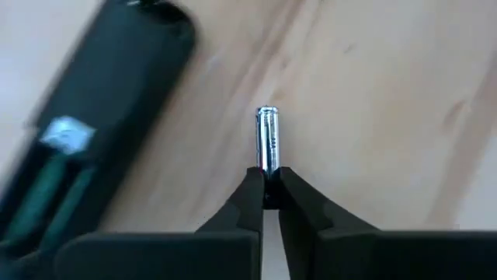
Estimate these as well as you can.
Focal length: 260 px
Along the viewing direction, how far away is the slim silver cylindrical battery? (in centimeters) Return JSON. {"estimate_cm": 10.2}
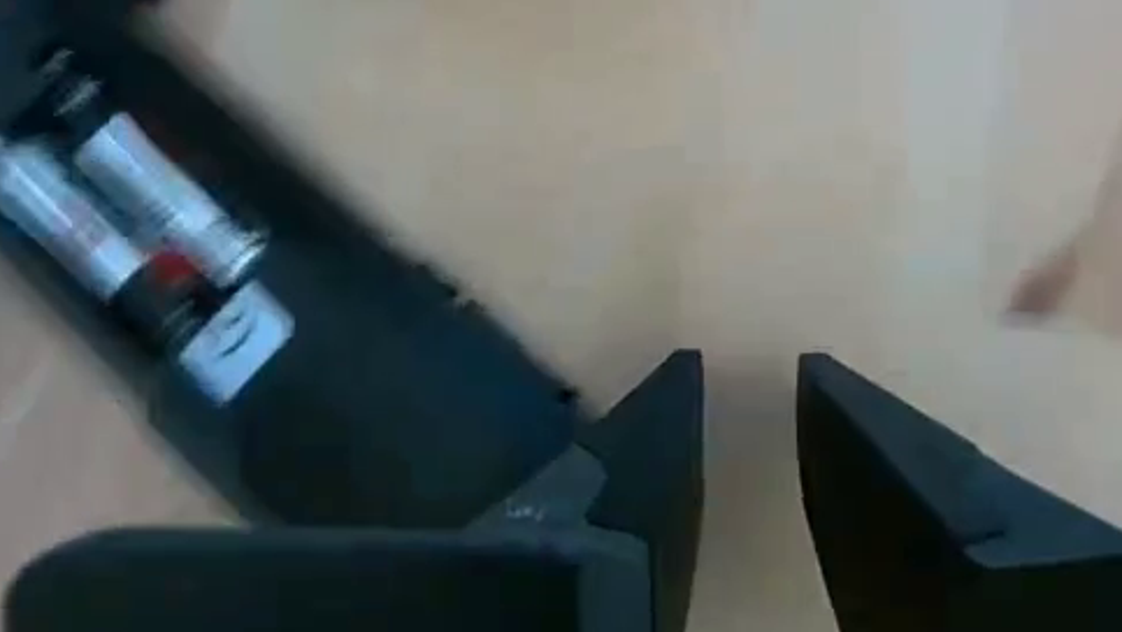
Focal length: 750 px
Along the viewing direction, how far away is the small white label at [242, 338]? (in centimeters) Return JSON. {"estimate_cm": 10.4}
